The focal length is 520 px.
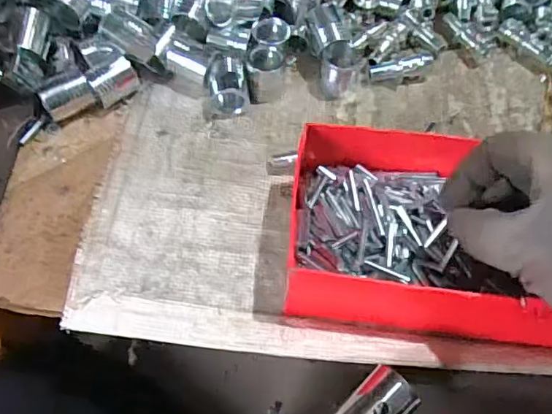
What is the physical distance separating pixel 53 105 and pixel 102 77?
39 mm

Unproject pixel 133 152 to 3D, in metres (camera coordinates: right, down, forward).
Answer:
(-0.101, -0.038, 0.372)

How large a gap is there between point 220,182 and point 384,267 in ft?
0.42

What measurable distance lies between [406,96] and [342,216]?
144 mm

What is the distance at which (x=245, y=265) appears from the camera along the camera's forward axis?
330 mm

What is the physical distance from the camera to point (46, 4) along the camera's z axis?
393mm

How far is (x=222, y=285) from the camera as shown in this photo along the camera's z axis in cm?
32.1

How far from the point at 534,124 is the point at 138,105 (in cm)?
30.5

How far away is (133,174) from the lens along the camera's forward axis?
36.2cm

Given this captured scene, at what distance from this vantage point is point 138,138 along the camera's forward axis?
14.88 inches

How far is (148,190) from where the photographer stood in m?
0.35

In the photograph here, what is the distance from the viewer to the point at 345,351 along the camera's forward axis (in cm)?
29.7

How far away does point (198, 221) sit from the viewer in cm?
34.4

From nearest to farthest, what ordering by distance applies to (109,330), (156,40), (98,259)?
1. (109,330)
2. (98,259)
3. (156,40)

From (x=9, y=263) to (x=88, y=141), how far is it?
0.334ft

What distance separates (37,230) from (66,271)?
0.128ft

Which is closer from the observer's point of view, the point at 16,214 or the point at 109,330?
the point at 109,330

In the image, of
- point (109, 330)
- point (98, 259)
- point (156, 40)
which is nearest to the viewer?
point (109, 330)

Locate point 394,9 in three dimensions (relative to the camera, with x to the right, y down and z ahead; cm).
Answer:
(10.1, -16.8, 44.4)

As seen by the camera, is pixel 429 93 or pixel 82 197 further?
pixel 429 93

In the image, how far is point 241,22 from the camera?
1.344 feet

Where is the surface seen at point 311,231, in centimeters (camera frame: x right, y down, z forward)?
(2.2, 1.5, 31.9)

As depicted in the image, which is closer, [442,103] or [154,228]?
[154,228]
